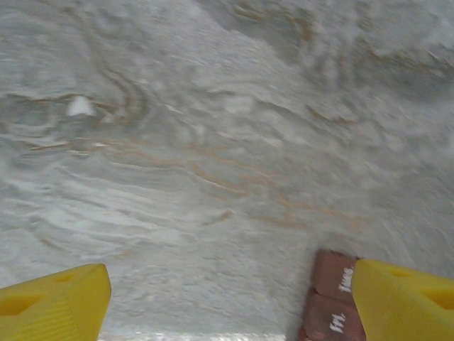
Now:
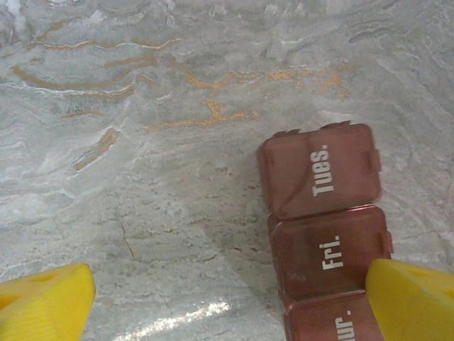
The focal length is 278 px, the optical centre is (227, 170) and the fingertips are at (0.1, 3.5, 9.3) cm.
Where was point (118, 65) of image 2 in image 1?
[243, 178]
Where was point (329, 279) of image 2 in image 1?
[332, 335]
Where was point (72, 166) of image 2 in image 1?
[202, 223]
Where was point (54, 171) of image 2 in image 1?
[191, 222]
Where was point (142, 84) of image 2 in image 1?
[253, 192]
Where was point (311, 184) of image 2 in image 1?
[339, 282]
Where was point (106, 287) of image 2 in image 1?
[197, 295]
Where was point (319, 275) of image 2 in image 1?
[327, 330]
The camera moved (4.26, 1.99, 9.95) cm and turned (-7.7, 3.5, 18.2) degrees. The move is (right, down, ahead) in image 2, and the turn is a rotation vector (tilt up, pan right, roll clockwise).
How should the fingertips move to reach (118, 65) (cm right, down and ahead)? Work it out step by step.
Match in image 1: (243, 178)
Lens distortion: small
Corrected for the turn = (243, 178) rotated by (7.7, -3.5, -18.2) degrees = (222, 138)
Shift in x = 222 - 118 = 104 px
Pixels from centre = 222 - 227 = -5 px
Depth = (focal length · move right - pixels from centre · move ahead) / shift = (278 · 4.26 - (-5) · 9.95) / 104 = (1184.28 - (-49.75)) / 104 = 1234.03 / 104 = 11.9 cm
Right of the camera = (x - centre x) · depth / focal length = (118 - 227) · 11.9 / 278 = -4.7 cm
Down from the camera = (y - centre y) · depth / focal length = (65 - 170) · 11.9 / 278 = -4.5 cm
Offset = (right, down, depth) - fingertips = (-4.7, -4.5, 11.9) - (0.1, 3.5, 9.3) = (-4.8, -8.0, 2.6) cm
Between the fingers? no
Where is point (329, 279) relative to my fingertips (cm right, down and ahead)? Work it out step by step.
Match in image 1: (332, 335)
Lens distortion: too large to triangulate
Depth by eye ≈ 9.9 cm
Right of the camera = (x - centre x) · depth / focal length = (329 - 227) · 9.9 / 278 = 3.6 cm
Down from the camera = (y - centre y) · depth / focal length = (279 - 170) · 9.9 / 278 = 3.9 cm
Offset = (right, down, depth) - fingertips = (3.6, 3.9, 9.9) - (0.1, 3.5, 9.3) = (3.5, 0.4, 0.6) cm
Between the fingers? maybe
